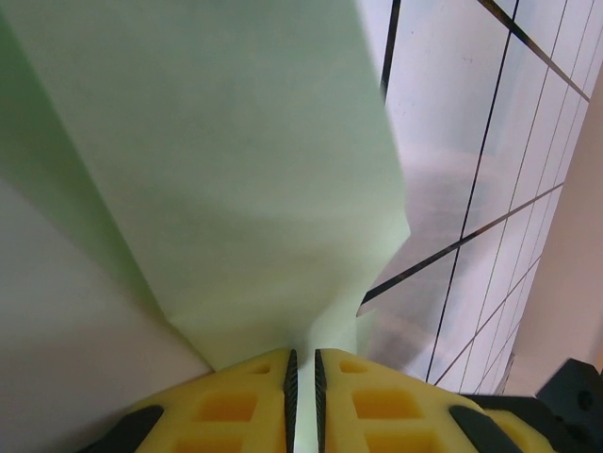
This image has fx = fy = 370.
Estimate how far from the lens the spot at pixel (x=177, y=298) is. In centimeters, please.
6.6 centimeters

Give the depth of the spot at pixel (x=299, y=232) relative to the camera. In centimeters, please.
8.8 centimeters

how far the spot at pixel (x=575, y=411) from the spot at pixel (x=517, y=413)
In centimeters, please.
2.7 centimeters

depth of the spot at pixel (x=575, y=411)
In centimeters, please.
12.9 centimeters

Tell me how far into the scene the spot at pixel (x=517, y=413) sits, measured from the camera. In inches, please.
4.7 inches

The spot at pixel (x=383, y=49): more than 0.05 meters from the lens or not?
yes

